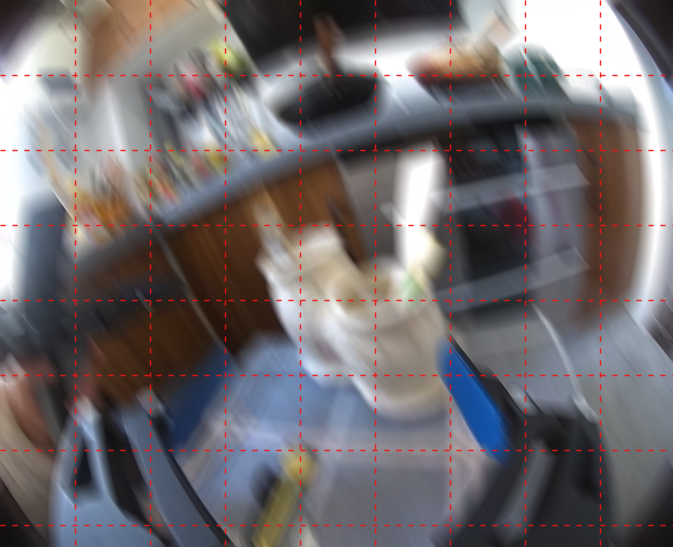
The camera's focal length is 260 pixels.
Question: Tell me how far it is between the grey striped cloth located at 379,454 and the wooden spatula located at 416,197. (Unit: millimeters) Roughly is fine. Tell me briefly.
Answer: About 218 mm apart.

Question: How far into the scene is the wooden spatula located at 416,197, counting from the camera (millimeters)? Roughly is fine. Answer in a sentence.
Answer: That's 197 mm.

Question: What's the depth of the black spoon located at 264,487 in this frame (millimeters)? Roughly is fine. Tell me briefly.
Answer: Depth: 164 mm.

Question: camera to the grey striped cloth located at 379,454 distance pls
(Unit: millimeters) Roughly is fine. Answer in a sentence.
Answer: The depth is 181 mm.

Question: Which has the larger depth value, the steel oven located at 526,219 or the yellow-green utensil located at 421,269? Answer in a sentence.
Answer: The steel oven lies farther out.

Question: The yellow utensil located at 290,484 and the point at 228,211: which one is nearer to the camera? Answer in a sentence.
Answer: The yellow utensil located at 290,484 is closer to the camera.

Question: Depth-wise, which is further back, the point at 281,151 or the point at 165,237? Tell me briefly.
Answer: The point at 165,237.

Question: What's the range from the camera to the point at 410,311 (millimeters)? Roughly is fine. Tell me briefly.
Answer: Maybe 168 mm.

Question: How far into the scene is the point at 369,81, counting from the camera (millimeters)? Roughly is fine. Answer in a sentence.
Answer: It's about 533 mm away.

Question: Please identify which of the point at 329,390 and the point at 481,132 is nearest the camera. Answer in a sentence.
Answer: Pretty sure it's the point at 329,390.

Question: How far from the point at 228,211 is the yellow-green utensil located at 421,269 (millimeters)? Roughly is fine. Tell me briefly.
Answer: 460 mm or so.

